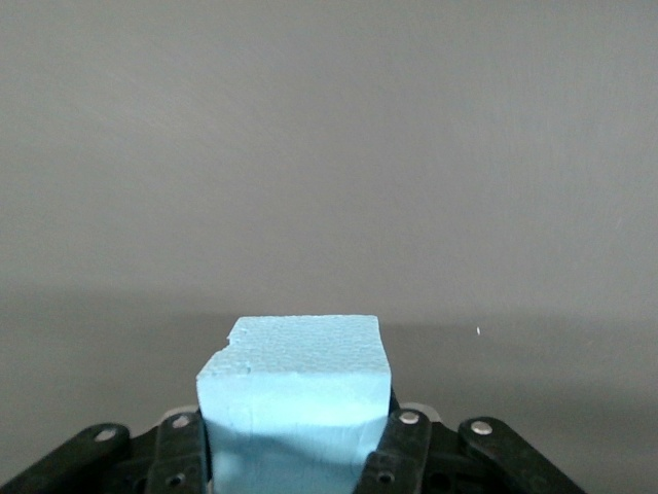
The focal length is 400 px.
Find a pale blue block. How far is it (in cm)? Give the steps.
Position in the image: (293, 396)
Endpoints: (199, 404), (388, 404)
Apparent span = 388 - 199 = 189 px
Real span ≈ 5.4 cm
Distance = focal length · real span / apparent span = 400 · 5.4 / 189 = 11.4 cm
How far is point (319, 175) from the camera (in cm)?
25.3
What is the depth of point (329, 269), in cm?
25.8
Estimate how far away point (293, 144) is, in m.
0.252
